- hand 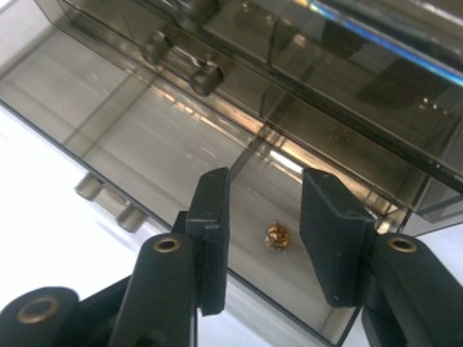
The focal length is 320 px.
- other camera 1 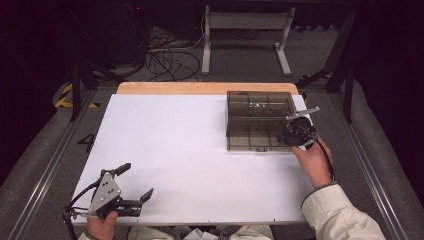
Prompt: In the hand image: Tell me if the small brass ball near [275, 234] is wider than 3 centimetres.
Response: No.

